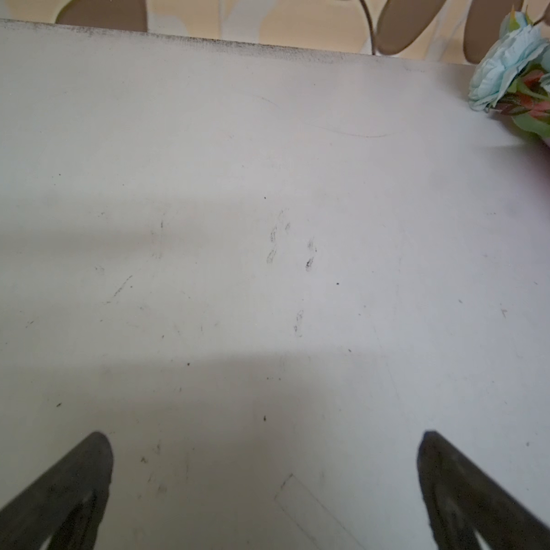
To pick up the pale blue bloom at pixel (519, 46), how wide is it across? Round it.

3 centimeters

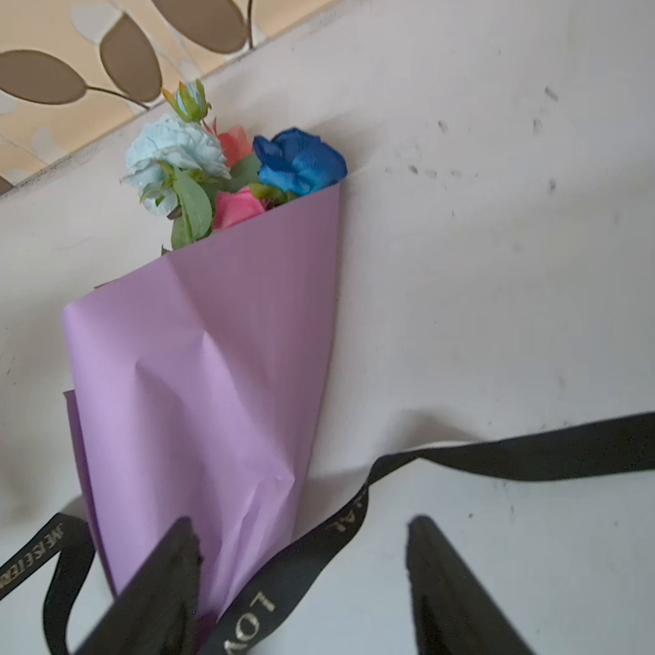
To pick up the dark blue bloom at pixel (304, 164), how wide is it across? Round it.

6 centimeters

